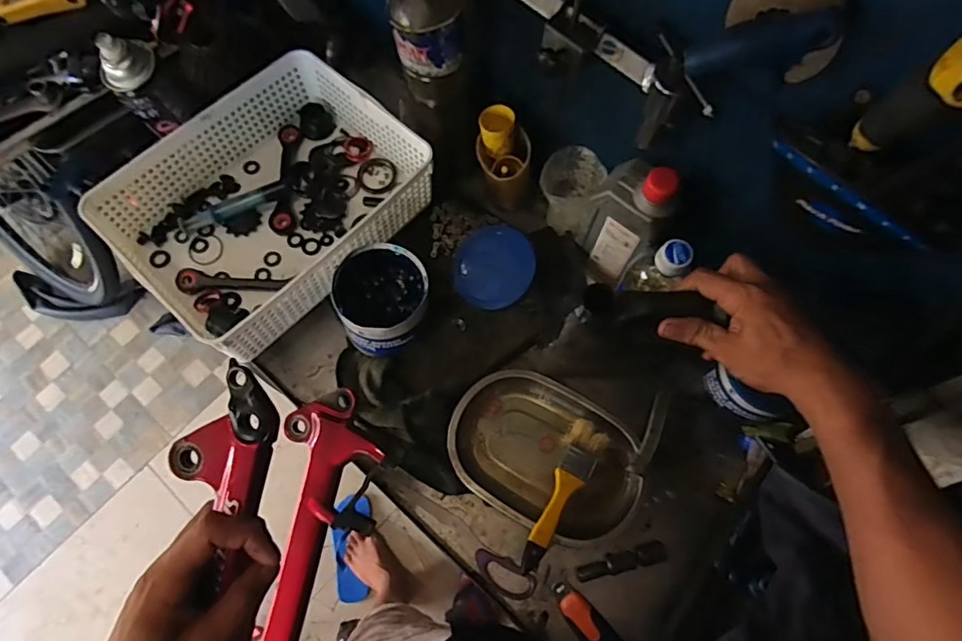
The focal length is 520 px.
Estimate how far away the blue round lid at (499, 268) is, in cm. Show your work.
Edges: (495, 224), (495, 311)
True span ≈ 10.5 cm
Span in pixels = 311 − 224 = 87 px
Distance = focal length × true span / span in pixels = 520 × 10.5 / 87 = 62.8 cm
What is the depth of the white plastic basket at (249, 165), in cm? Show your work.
Edges: (151, 294), (374, 98)
True span ≈ 35.2 cm
Span in pixels = √((374 − 151)² + (294 − 98)²) = 297 px
Distance = focal length × true span / span in pixels = 520 × 35.2 / 297 = 61.6 cm
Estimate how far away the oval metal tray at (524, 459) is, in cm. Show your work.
Edges: (460, 400), (630, 513)
True span ≈ 23.0 cm
Span in pixels = √((630 − 460)² + (513 − 400)²) = 204 px
Distance = focal length × true span / span in pixels = 520 × 23.0 / 204 = 58.6 cm
